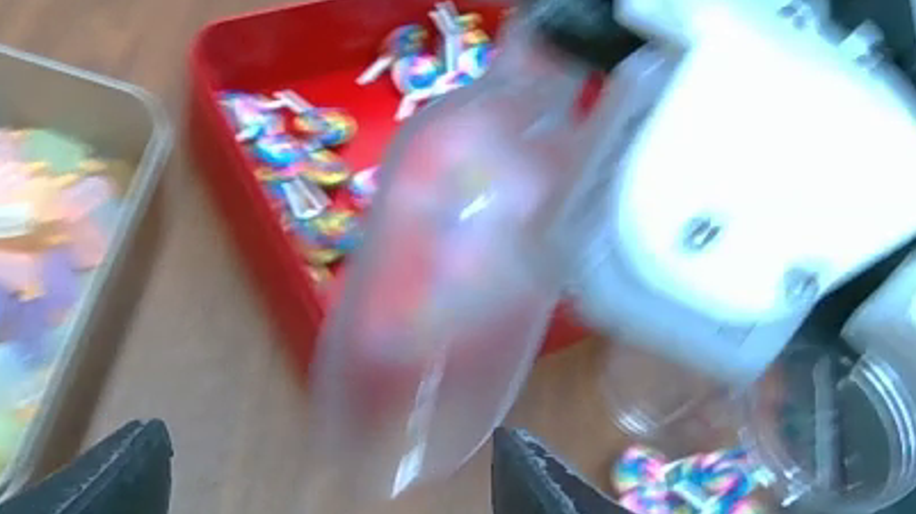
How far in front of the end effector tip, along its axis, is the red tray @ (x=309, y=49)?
30.6 cm more.
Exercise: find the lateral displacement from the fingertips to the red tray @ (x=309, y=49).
Estimate: 2.4 cm left.
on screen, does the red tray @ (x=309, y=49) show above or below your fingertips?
In the photo, the red tray @ (x=309, y=49) is above the fingertips.
